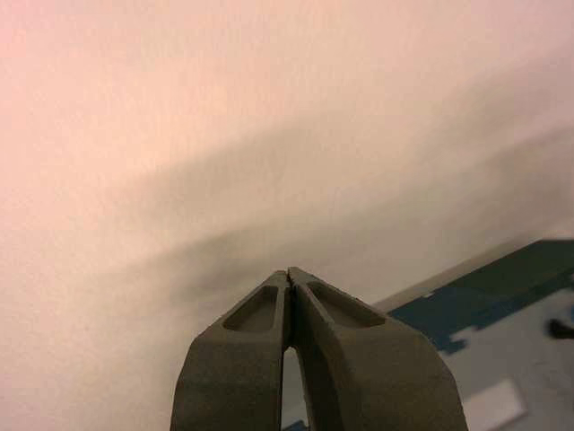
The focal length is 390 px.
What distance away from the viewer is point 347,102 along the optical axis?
333 mm

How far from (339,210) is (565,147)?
22.0cm

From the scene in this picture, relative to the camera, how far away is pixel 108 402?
0.28 meters

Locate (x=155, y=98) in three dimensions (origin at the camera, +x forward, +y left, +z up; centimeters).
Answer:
(30.3, 10.5, 9.4)

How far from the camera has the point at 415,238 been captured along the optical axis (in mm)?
331

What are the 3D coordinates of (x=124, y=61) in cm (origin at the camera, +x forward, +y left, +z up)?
(30.1, 13.0, 12.3)

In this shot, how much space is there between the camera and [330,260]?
1.035 ft

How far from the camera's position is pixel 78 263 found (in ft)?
0.92

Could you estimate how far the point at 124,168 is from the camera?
29.4 cm

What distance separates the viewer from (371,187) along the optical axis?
12.92 inches

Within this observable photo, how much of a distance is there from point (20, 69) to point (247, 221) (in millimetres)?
213

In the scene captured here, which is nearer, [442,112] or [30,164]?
[30,164]

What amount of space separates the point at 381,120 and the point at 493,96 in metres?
0.11

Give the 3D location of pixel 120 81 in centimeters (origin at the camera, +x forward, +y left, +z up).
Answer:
(29.9, 13.2, 10.7)

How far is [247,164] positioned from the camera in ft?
1.02

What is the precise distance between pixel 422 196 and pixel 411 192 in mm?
11

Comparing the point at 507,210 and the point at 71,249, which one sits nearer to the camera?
the point at 71,249

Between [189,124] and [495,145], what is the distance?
265 millimetres

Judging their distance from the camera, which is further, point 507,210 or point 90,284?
point 507,210

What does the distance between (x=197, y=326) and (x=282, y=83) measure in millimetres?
208

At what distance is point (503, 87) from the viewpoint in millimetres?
360
